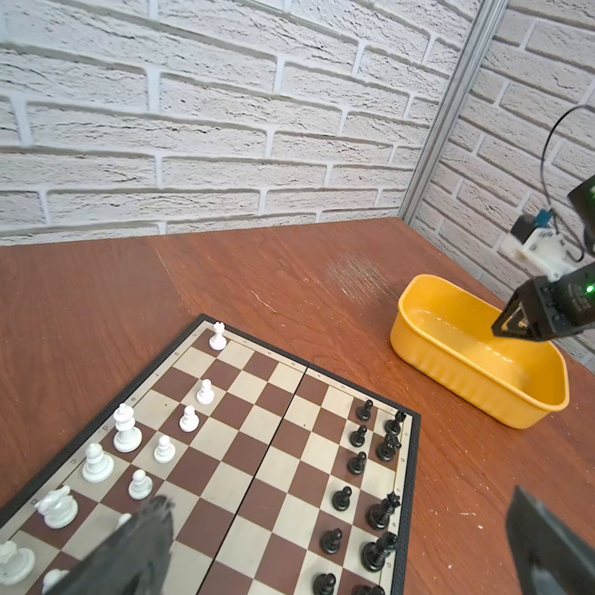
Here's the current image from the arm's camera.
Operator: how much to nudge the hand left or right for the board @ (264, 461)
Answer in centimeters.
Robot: left: 7 cm
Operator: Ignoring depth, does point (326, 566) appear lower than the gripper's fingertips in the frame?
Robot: yes
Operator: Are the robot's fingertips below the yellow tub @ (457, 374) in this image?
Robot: yes
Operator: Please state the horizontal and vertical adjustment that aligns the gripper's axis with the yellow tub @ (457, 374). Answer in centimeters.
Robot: right: 16 cm and down: 18 cm
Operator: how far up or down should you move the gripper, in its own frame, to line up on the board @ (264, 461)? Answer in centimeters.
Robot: down: 16 cm
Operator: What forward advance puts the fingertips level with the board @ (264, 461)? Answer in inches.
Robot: 6 in
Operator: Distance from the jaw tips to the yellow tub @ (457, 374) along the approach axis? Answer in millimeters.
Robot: 308 mm
